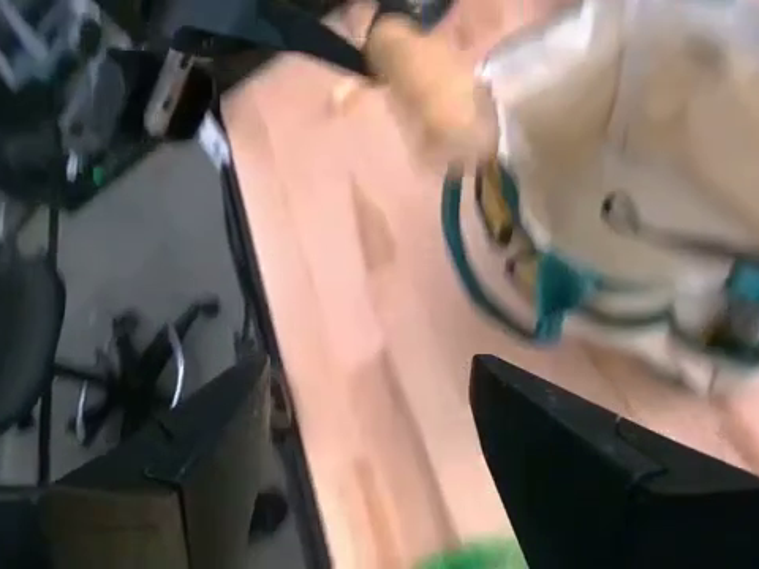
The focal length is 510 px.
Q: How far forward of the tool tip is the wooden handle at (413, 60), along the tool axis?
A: ~8.9 centimetres
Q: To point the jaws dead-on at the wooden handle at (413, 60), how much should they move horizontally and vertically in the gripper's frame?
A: 1.7 centimetres to the right and 6.6 centimetres up
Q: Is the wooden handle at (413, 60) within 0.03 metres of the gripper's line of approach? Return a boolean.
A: False
